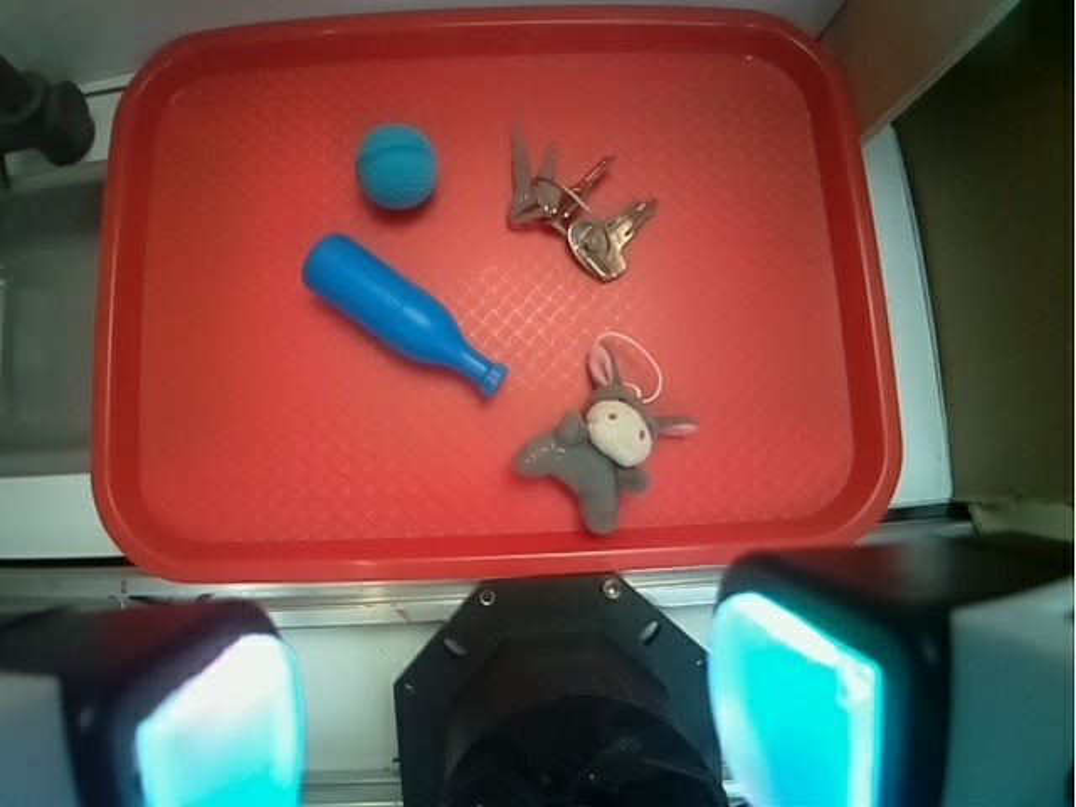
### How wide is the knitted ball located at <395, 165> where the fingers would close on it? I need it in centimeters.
Approx. 3.7cm

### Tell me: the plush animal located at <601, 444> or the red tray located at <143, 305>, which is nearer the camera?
The plush animal

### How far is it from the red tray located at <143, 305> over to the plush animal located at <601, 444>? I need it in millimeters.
Approx. 247mm

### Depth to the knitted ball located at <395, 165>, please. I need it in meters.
Approx. 0.253m

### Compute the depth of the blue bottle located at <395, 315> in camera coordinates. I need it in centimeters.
Approx. 25.4cm

